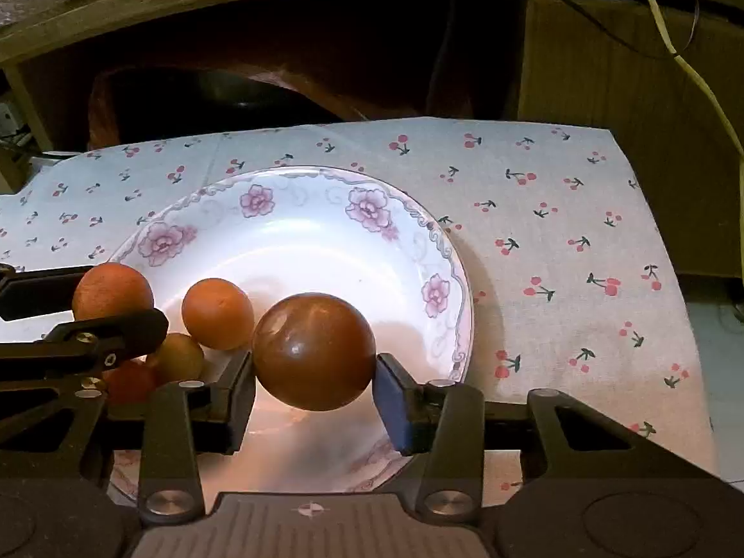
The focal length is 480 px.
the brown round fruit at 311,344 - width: 3.6 centimeters.
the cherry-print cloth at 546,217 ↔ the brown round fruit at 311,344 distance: 17.5 centimeters.
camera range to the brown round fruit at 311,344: 12.9 centimeters.
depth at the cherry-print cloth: 23.9 centimeters.
